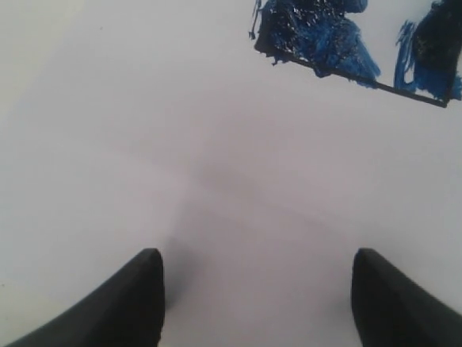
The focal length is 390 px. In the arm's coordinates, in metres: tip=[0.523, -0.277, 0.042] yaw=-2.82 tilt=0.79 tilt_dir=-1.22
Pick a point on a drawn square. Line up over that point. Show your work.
Drawn square: at (333, 40)
Where the gripper would land: (257, 281)
Gap right in the image ~ 0.032 m
Gap up in the image ~ 0.099 m
Image right, in the arm's axes = (cos(yaw), sin(yaw)) = (cos(-2.82), sin(-2.82)) = (-0.949, -0.316)
Image up, in the arm's axes = (-sin(yaw), cos(yaw)) = (0.316, -0.949)
Move = gap right * image right + gap up * image up = 0.032 * (-0.949, -0.316) + 0.099 * (0.316, -0.949) = (0.001, -0.104) m
New position = tip + move = (0.523, -0.277) + (0.001, -0.104) = (0.524, -0.381) m
Distance to move = sqrt(0.001**2 + (-0.104)**2) = 0.104 m
Lined up already (within 0.02 m)? 0.104 >= 0.02, so no
